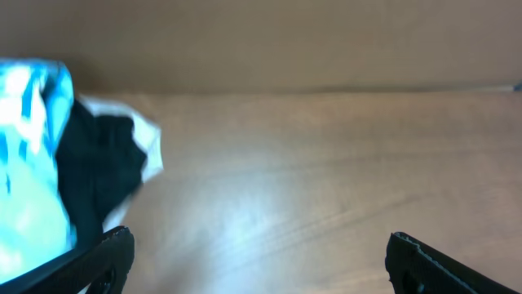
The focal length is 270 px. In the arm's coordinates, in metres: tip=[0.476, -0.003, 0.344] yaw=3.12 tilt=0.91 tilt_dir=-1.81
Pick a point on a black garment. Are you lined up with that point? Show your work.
Black garment: pixel (100, 158)
Where the gripper would land if lowered vertically: (198, 259)
Gap right in the picture ≈ -0.130 m
Gap up in the picture ≈ 0.104 m
Picture right, in the arm's axes = (cos(yaw), sin(yaw)) = (cos(3.12), sin(3.12)) = (-1.000, 0.022)
Picture up, in the arm's axes = (-sin(yaw), cos(yaw)) = (-0.022, -1.000)
Move = gap right · picture right + gap up · picture up = -0.130 · (-1.000, 0.022) + 0.104 · (-0.022, -1.000) = (0.128, -0.107) m
Goal = tip + move = (0.476, -0.003) + (0.128, -0.107) = (0.604, -0.110) m
Length of the move = √(0.128² + (-0.107)²) = 0.167 m
Lined up (within 0.02 m)? 0.167 ≥ 0.02, so no
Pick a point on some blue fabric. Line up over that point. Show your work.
Blue fabric: pixel (37, 97)
Where the gripper would land if lowered vertically: (198, 259)
Gap right in the picture ≈ -0.175 m
Gap up in the picture ≈ 0.134 m
Picture right, in the arm's axes = (cos(yaw), sin(yaw)) = (cos(3.12), sin(3.12)) = (-1.000, 0.022)
Picture up, in the arm's axes = (-sin(yaw), cos(yaw)) = (-0.022, -1.000)
Move = gap right · picture right + gap up · picture up = -0.175 · (-1.000, 0.022) + 0.134 · (-0.022, -1.000) = (0.172, -0.138) m
Goal = tip + move = (0.476, -0.003) + (0.172, -0.138) = (0.648, -0.141) m
Length of the move = √(0.172² + (-0.138)²) = 0.221 m
Lined up before the move (within 0.02 m)? 0.221 ≥ 0.02, so no
